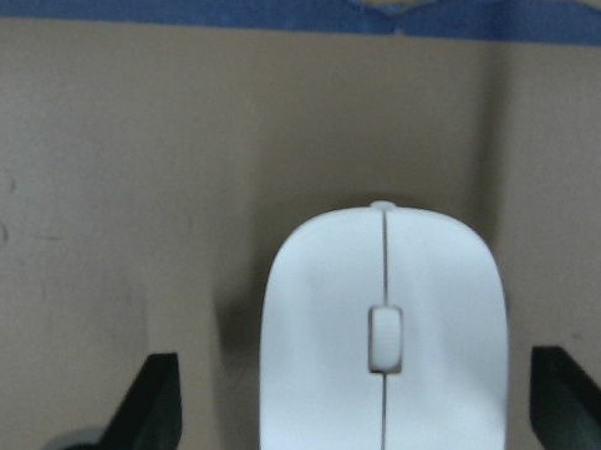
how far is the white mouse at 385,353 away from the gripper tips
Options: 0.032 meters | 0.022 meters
0.032 meters
